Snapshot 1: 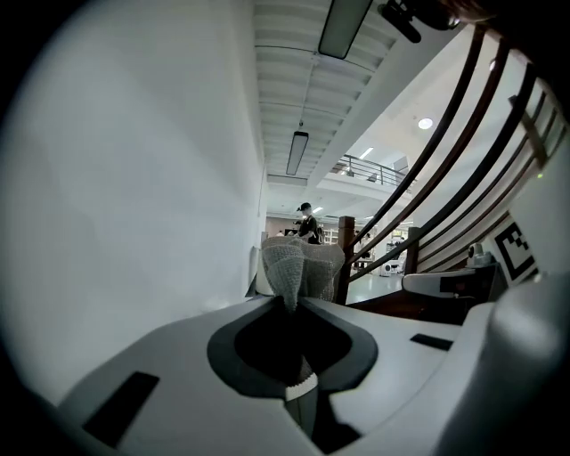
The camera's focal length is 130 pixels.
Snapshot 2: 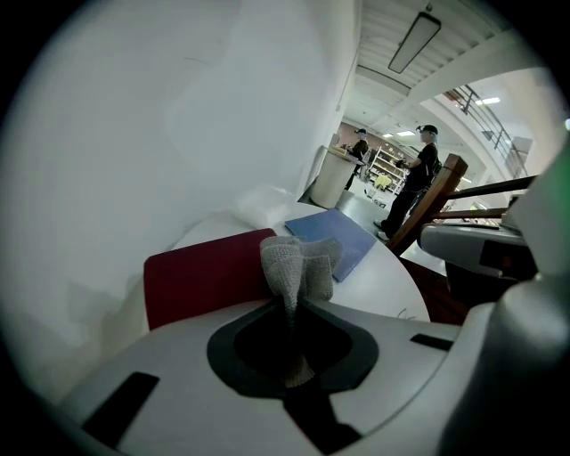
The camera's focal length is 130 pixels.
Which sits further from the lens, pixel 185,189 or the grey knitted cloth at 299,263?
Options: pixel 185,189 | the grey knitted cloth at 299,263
pixel 185,189
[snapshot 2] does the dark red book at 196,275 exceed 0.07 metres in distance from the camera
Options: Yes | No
Yes
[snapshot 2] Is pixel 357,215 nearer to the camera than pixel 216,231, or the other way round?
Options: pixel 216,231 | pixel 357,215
pixel 216,231
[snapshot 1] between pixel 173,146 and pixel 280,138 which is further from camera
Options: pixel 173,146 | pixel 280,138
pixel 280,138
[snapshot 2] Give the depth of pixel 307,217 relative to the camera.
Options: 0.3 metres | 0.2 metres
0.3 metres
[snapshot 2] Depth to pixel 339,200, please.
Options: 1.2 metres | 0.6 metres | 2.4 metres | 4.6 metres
2.4 metres
